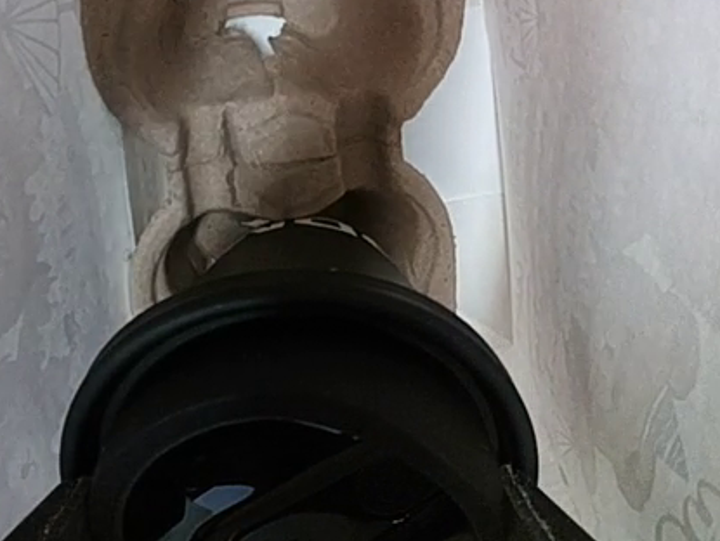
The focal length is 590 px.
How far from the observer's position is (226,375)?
0.269 ft

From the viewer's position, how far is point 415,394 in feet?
0.287

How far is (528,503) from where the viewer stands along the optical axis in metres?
0.088

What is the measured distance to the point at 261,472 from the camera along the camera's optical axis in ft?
0.291

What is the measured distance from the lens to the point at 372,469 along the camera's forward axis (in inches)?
3.40

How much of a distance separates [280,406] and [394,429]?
0.053 feet

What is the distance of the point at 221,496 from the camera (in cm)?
8.8

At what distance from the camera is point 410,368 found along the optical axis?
0.091 metres

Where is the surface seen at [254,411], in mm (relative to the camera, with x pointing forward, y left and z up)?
(79, 14, -20)

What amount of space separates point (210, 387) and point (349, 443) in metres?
0.022

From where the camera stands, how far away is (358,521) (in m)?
0.091

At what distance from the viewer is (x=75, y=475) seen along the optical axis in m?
0.093

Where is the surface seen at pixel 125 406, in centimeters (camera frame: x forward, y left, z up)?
(8.6, 3.6, -2.2)

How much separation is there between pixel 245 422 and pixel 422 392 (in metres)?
0.027

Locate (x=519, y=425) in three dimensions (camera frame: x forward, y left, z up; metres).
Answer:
(0.101, -0.029, -0.028)

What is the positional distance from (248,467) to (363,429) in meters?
0.021

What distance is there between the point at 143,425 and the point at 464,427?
0.048 m
